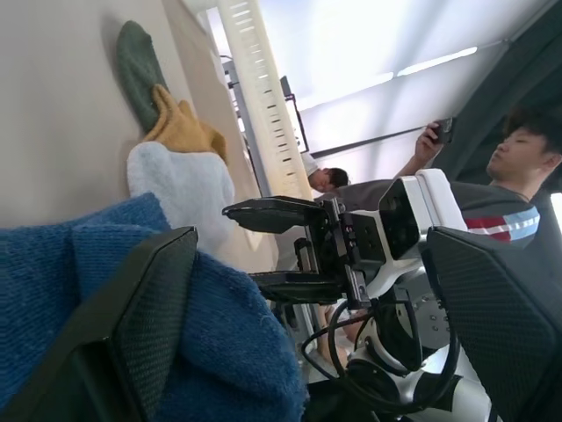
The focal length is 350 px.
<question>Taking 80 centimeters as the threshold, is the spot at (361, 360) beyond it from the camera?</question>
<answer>No.</answer>
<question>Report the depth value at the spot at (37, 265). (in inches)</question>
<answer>Approximately 3.7 inches.</answer>
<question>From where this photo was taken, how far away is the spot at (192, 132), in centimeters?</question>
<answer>Approximately 28.9 centimeters.</answer>
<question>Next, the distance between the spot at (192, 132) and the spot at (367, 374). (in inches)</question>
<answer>Approximately 10.9 inches.</answer>
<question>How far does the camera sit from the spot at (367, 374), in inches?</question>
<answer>Approximately 13.1 inches.</answer>
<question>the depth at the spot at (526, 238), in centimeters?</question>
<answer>Approximately 86.9 centimeters.</answer>
